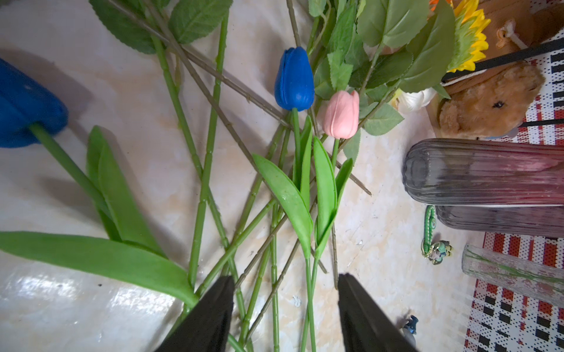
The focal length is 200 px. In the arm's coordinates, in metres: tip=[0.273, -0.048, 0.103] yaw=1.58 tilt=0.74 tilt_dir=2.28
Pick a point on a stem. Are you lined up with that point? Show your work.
Stem: pixel (75, 171)
Spot straight below the gripper: (226, 236)
Error right in the picture ~ -0.086 m
Error up in the picture ~ 0.052 m
Picture right, in the arm's axes = (cos(yaw), sin(yaw)) = (cos(1.58), sin(1.58)) = (-0.009, 1.000)
Picture up, in the arm's axes = (-sin(yaw), cos(yaw)) = (-1.000, -0.009)
Move = error right * picture right + error up * picture up = -0.086 * (-0.009, 1.000) + 0.052 * (-1.000, -0.009) = (-0.051, -0.086) m
New position = tip + move = (0.273, -0.048) + (-0.051, -0.086) = (0.222, -0.134) m
Length of the move = sqrt((-0.051)**2 + (-0.086)**2) = 0.100 m
Lined up (within 0.02 m)? 0.100 >= 0.02, so no
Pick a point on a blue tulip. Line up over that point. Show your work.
Blue tulip: pixel (294, 89)
Spot straight below the gripper: (226, 236)
Error right in the picture ~ 0.040 m
Error up in the picture ~ 0.110 m
Picture right, in the arm's axes = (cos(yaw), sin(yaw)) = (cos(1.58), sin(1.58)) = (-0.009, 1.000)
Picture up, in the arm's axes = (-sin(yaw), cos(yaw)) = (-1.000, -0.009)
Move = error right * picture right + error up * picture up = 0.040 * (-0.009, 1.000) + 0.110 * (-1.000, -0.009) = (-0.110, 0.039) m
New position = tip + move = (0.273, -0.048) + (-0.110, 0.039) = (0.163, -0.009) m
Length of the move = sqrt((-0.110)**2 + 0.039**2) = 0.117 m
Already lined up (within 0.02 m)? 0.117 >= 0.02, so no
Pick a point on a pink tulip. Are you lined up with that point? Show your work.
Pink tulip: pixel (341, 114)
Spot straight below the gripper: (226, 236)
Error right in the picture ~ 0.094 m
Error up in the picture ~ 0.100 m
Picture right, in the arm's axes = (cos(yaw), sin(yaw)) = (cos(1.58), sin(1.58)) = (-0.009, 1.000)
Picture up, in the arm's axes = (-sin(yaw), cos(yaw)) = (-1.000, -0.009)
Move = error right * picture right + error up * picture up = 0.094 * (-0.009, 1.000) + 0.100 * (-1.000, -0.009) = (-0.101, 0.093) m
New position = tip + move = (0.273, -0.048) + (-0.101, 0.093) = (0.172, 0.045) m
Length of the move = sqrt((-0.101)**2 + 0.093**2) = 0.137 m
Lined up (within 0.02 m)? 0.137 >= 0.02, so no
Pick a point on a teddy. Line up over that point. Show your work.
Teddy: pixel (486, 106)
Spot straight below the gripper: (226, 236)
Error right in the picture ~ 0.407 m
Error up in the picture ~ 0.148 m
Picture right, in the arm's axes = (cos(yaw), sin(yaw)) = (cos(1.58), sin(1.58)) = (-0.009, 1.000)
Picture up, in the arm's axes = (-sin(yaw), cos(yaw)) = (-1.000, -0.009)
Move = error right * picture right + error up * picture up = 0.407 * (-0.009, 1.000) + 0.148 * (-1.000, -0.009) = (-0.152, 0.406) m
New position = tip + move = (0.273, -0.048) + (-0.152, 0.406) = (0.121, 0.358) m
Length of the move = sqrt((-0.152)**2 + 0.406**2) = 0.434 m
Already lined up (within 0.02 m)? 0.434 >= 0.02, so no
